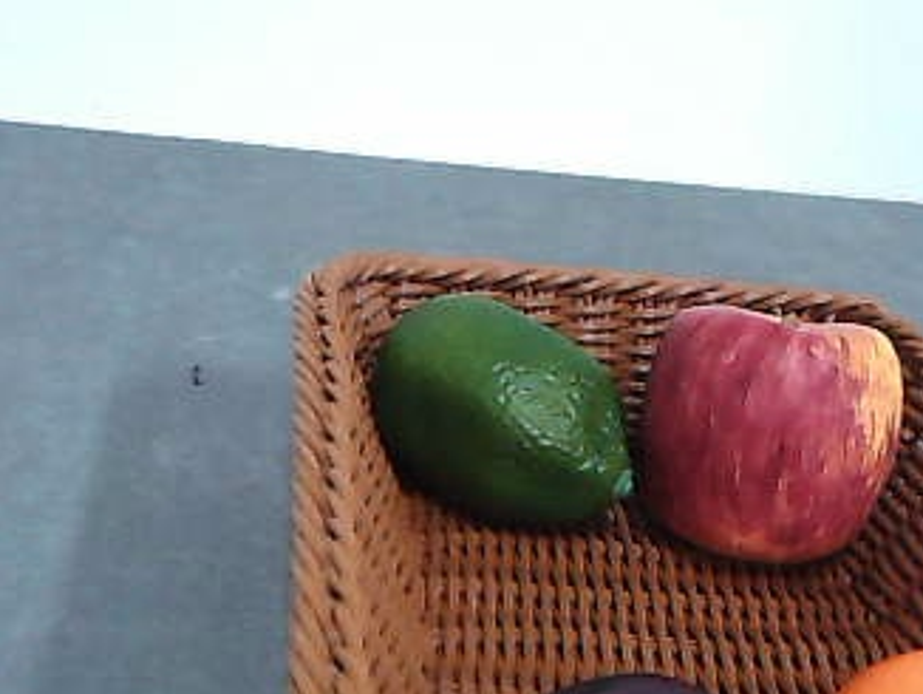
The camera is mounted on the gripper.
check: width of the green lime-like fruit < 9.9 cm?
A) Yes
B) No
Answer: A) Yes
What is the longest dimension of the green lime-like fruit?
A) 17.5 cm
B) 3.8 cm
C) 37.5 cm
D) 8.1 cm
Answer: D) 8.1 cm
